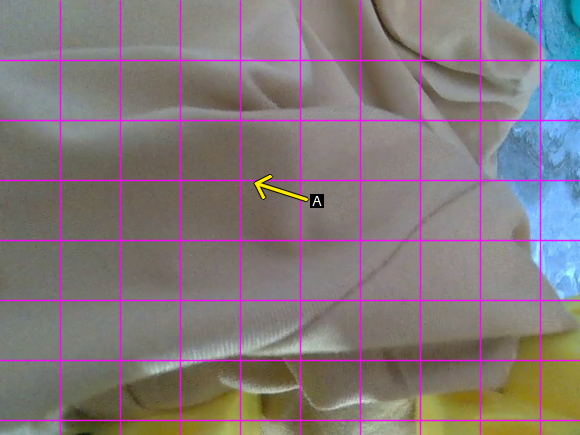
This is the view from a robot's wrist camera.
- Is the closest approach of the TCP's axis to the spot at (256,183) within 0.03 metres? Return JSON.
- {"answer": false}
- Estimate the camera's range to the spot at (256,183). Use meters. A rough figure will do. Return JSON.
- {"answer_m": 0.08}
